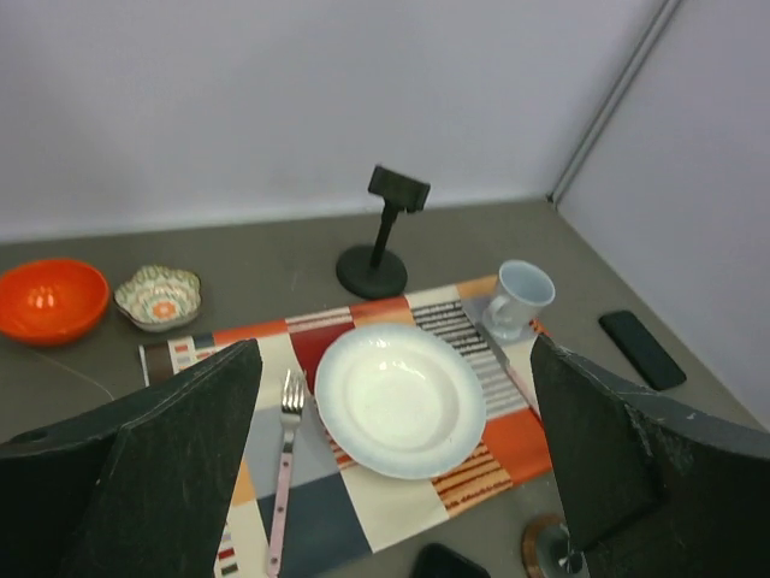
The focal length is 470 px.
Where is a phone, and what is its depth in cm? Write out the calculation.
Pixel: (658, 370)
Endpoints: (610, 313), (673, 386)
Apparent size = sqrt((673 - 610)^2 + (386 - 313)^2) = 96 px
Physical size: about 14.9 cm
Distance from the camera = focal length * physical size / apparent size = 470 * 14.9 / 96 = 72.9 cm
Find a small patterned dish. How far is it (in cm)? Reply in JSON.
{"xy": [159, 298], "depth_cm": 58.4}
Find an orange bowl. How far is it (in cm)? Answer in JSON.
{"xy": [52, 298], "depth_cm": 53.7}
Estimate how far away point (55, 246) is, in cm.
63.1
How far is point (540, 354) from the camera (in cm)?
14.0
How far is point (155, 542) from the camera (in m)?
0.087
